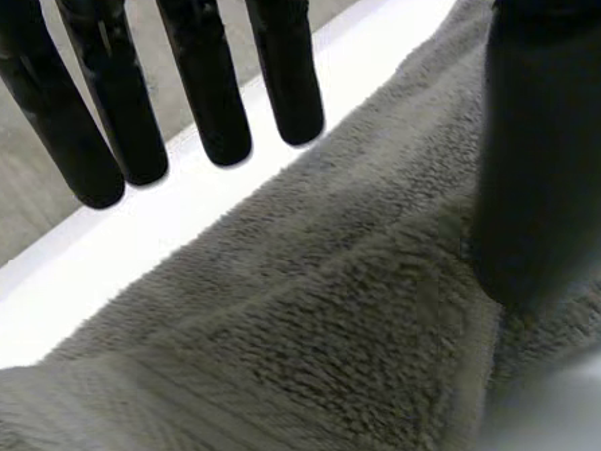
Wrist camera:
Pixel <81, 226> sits 22.3 inches from the camera.
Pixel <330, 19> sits 34.2 inches from the camera.
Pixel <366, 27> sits 28.4 inches from the camera.
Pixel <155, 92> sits 27.1 inches from the camera.
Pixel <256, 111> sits 24.8 inches from the camera.
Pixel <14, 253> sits 23.2 inches from the camera.
